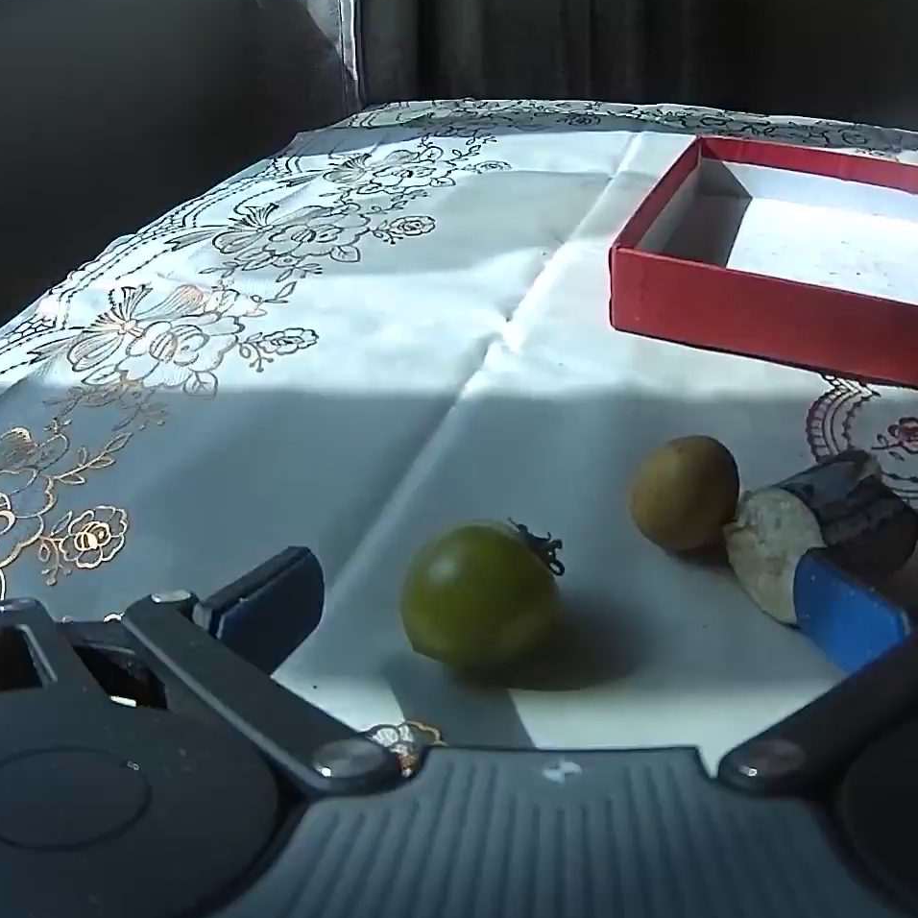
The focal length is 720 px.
**Question:** Looking at the picture, what's the actual width of the green tomato in inches?
**Answer:** 1.4

**Question:** Estimate the camera's range to the green tomato. Use inches.
**Answer:** 5.6

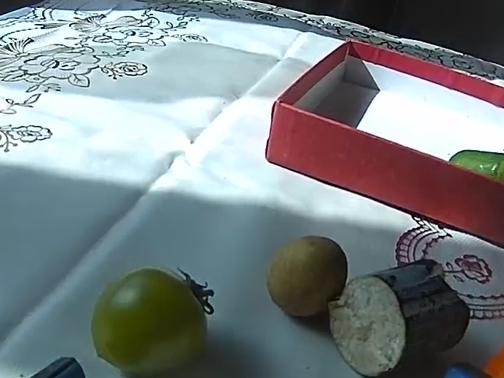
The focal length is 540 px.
**Question:** Looking at the picture, what's the actual width of the brown round fruit in inches?
**Answer:** 1.1

**Question:** Estimate the camera's range to the brown round fruit. Use inches.
**Answer:** 7.3

